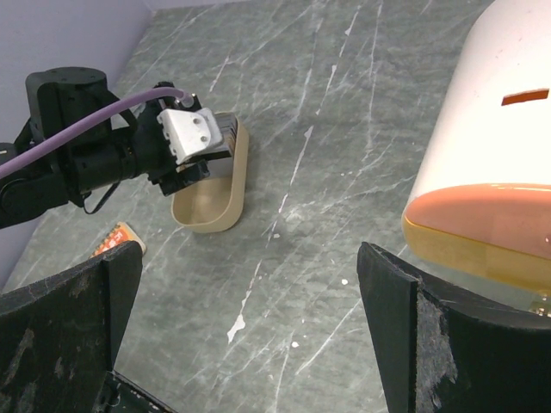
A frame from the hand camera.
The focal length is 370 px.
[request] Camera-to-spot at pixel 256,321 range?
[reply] 47.4 cm
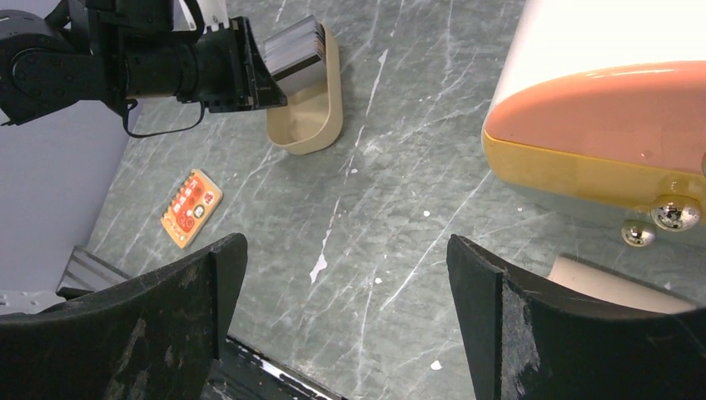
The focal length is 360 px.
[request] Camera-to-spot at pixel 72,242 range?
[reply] 68.3 cm
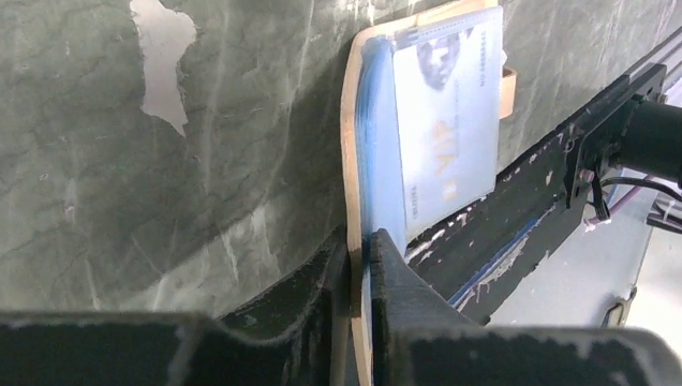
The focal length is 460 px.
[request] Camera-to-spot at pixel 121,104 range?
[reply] 12.3 cm
